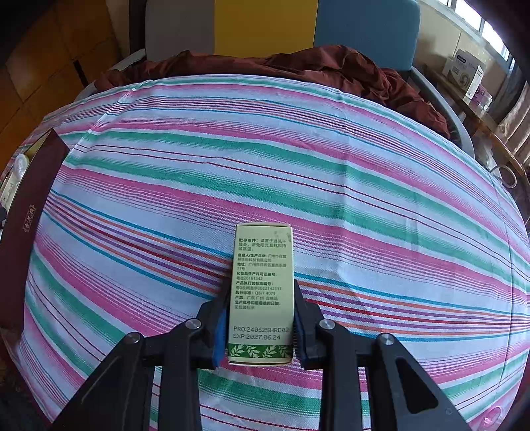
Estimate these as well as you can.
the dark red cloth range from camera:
29.5 cm
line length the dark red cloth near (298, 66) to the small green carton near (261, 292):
40.9 cm
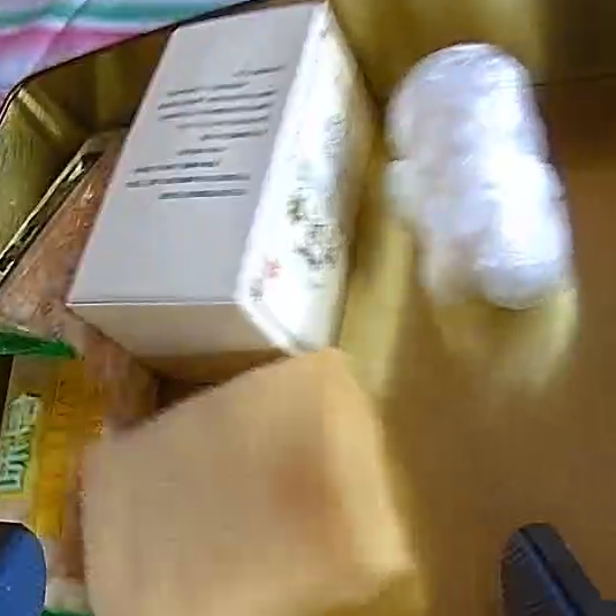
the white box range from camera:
16.2 cm
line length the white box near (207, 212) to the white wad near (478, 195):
6.3 cm
